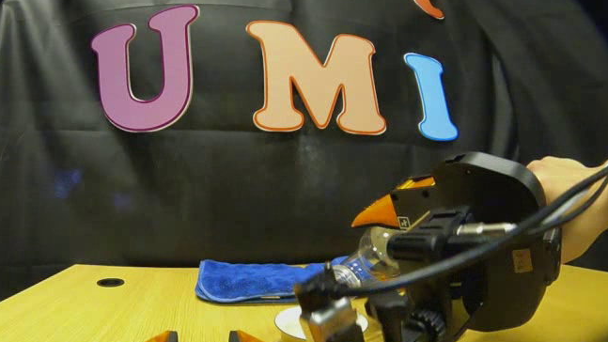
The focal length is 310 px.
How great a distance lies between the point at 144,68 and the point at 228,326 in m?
0.600

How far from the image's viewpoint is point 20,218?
434mm

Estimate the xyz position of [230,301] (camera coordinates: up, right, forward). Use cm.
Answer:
(-21.6, -9.8, 39.2)

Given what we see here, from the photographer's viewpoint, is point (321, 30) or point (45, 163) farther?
point (321, 30)

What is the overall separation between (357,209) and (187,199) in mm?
399

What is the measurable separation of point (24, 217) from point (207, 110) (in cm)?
51.0

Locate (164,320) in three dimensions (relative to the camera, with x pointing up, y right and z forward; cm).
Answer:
(-21.9, -16.6, 30.8)

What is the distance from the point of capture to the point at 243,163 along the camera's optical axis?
63.5cm

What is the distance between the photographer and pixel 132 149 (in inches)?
22.40

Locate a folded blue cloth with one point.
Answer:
(252, 280)

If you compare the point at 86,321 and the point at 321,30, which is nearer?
the point at 86,321

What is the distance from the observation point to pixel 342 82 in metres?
0.716

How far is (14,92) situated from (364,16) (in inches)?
38.18

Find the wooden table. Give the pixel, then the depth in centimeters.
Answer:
[25, 339], 16.3 centimeters

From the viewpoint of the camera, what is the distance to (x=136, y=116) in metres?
0.561

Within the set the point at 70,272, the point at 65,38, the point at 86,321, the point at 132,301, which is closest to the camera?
the point at 86,321

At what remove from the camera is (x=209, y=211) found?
0.616 metres

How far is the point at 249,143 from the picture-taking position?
2.090 ft

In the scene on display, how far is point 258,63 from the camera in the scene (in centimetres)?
65.0
